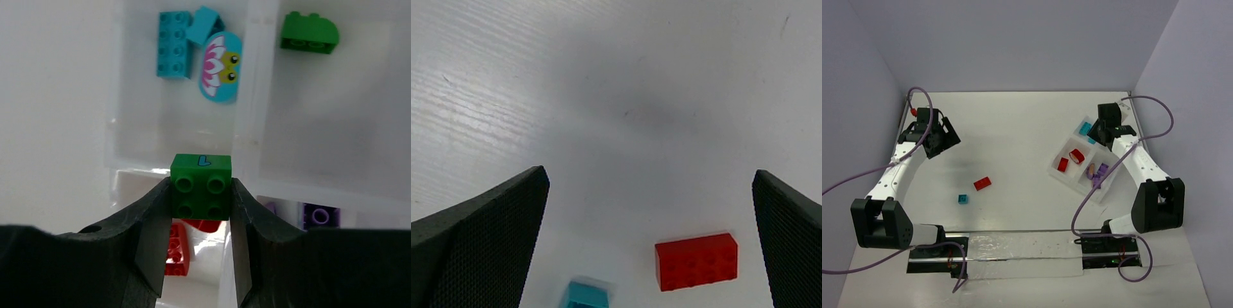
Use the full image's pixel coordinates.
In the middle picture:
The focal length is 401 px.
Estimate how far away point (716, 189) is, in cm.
31.6
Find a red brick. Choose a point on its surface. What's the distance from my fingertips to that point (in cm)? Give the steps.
Where the fingertips would meet: at (648, 174), depth ≈ 14.9 cm
Red brick: at (696, 261), depth ≈ 30.8 cm
Forward = object depth - fingertip depth = 30.8 - 14.9 = 15.9 cm
Right of the fingertips ≈ 3.0 cm
Down from the fingertips ≈ 8.6 cm
Distance = √(forward² + right² + down²) = √(15.9² + 3.0² + 8.6²) = 18.3 cm
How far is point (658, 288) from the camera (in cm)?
32.8
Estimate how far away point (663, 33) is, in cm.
27.5
